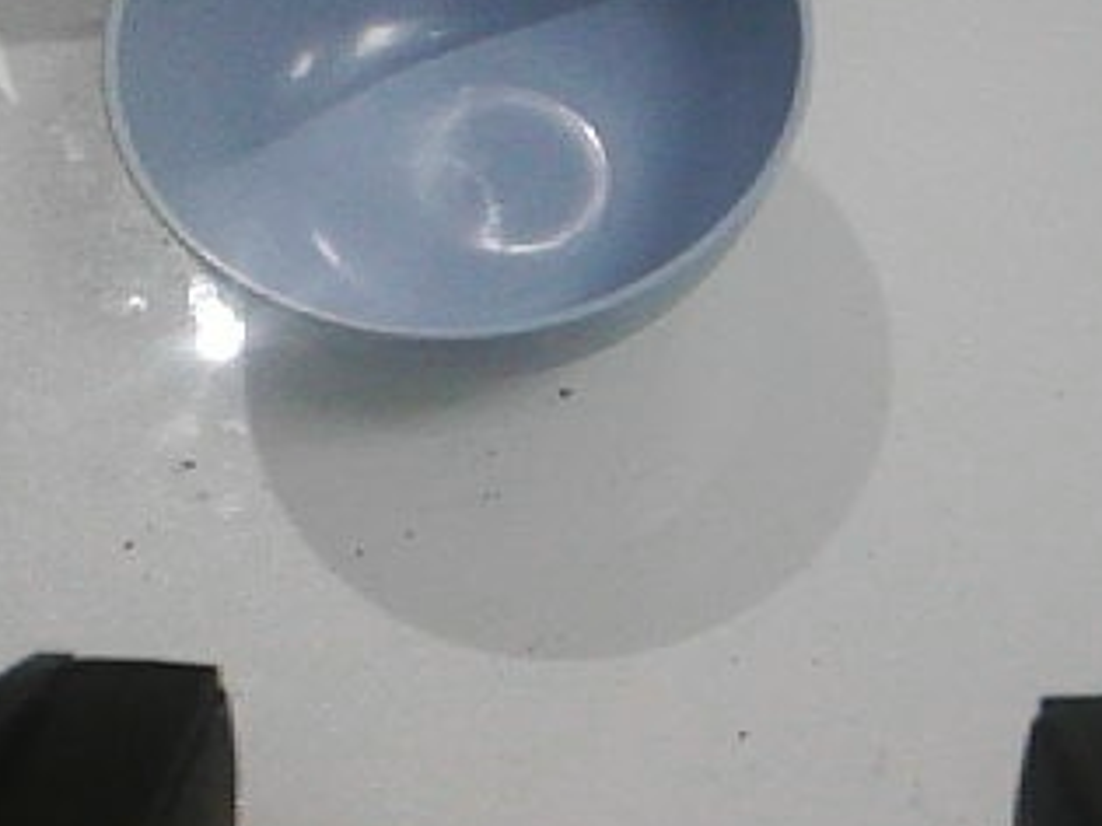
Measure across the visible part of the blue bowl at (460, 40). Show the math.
Actual size ≈ 13.1 cm
Edges: (106, 56), (802, 56)
Size in pixels = 802 − 106 = 696 px
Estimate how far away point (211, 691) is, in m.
0.11
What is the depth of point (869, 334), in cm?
36.5
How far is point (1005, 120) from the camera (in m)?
0.39
